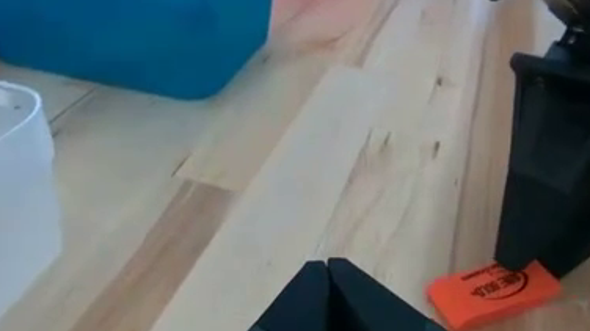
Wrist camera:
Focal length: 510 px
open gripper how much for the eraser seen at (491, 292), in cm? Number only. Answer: 2.1
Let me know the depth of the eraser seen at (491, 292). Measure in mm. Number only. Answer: 192
